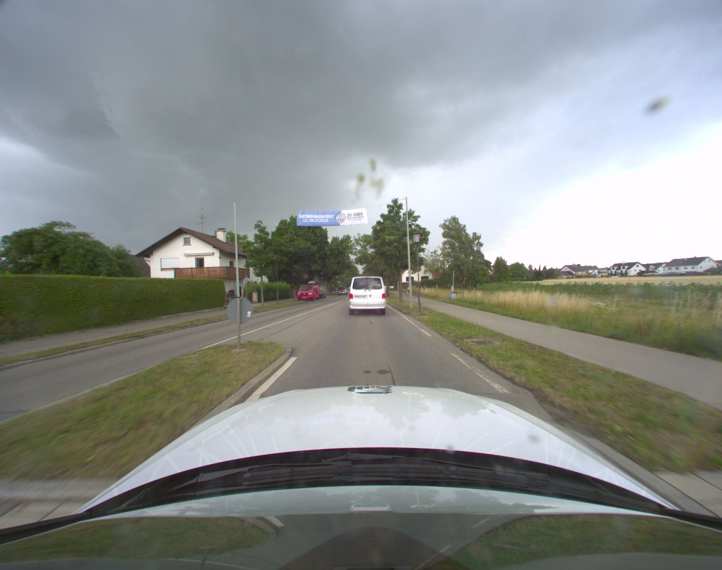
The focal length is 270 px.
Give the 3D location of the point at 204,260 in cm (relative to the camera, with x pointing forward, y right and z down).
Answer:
(3048, -1818, -257)

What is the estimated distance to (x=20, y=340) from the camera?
8.65 meters

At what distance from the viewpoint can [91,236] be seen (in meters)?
18.1

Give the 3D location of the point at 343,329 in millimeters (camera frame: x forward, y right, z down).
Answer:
(9296, -761, 1561)

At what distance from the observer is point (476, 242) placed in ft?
200

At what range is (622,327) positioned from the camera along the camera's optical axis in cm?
799

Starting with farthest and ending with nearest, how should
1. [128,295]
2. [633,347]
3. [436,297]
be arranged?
[436,297], [128,295], [633,347]

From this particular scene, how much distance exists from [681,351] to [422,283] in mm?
60178

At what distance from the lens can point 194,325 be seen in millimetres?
12003

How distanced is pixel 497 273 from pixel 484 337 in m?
63.0

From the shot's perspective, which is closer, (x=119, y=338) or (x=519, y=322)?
(x=119, y=338)

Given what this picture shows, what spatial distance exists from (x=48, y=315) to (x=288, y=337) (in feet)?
28.8

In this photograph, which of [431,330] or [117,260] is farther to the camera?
[117,260]

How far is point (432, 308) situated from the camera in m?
16.7

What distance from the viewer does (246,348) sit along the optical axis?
19.6 ft

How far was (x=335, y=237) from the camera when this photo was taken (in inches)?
1830

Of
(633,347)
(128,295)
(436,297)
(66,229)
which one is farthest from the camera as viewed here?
(436,297)

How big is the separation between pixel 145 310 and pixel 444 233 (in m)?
60.0

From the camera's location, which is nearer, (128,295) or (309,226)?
(128,295)

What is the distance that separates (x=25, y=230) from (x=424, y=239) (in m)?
23.7

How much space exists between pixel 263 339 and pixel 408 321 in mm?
5719

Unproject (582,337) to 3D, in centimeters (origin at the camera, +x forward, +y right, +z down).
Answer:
(753, 603, 149)

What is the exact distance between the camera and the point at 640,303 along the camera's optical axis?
17.5m
